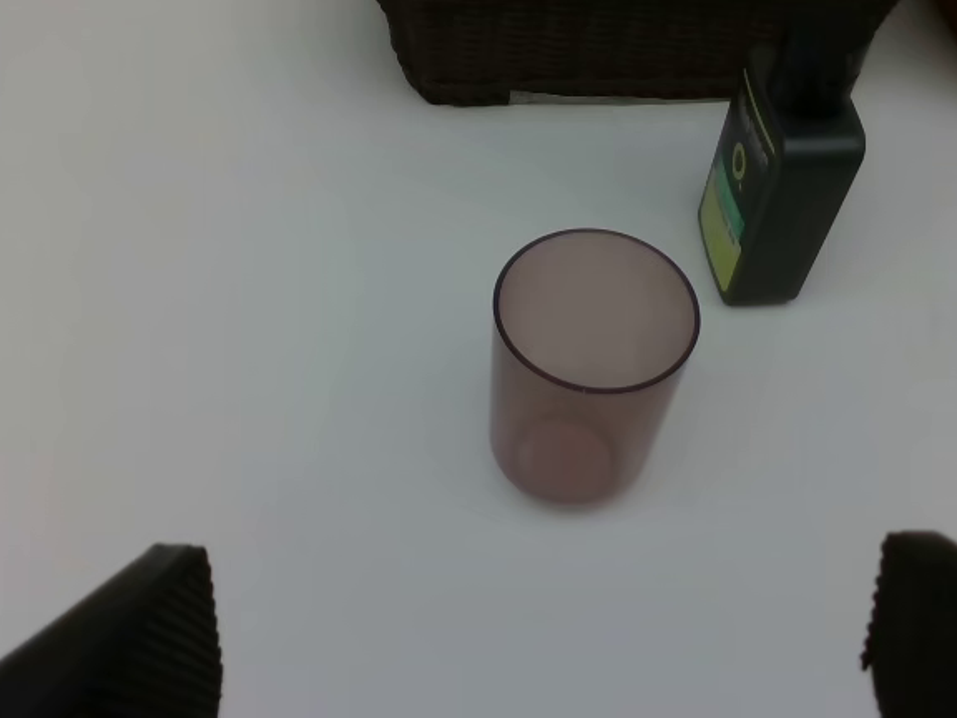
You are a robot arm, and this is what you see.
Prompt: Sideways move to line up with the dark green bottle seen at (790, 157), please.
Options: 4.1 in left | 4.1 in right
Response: 4.1 in right

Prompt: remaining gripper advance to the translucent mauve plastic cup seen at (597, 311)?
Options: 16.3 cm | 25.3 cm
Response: 25.3 cm

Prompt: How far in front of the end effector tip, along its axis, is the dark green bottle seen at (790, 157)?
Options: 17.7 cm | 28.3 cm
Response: 28.3 cm

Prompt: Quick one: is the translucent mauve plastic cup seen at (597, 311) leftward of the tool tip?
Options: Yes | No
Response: No

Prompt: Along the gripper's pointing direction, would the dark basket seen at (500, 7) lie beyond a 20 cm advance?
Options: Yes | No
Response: Yes

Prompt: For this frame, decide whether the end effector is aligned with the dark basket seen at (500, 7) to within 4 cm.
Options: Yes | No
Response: Yes

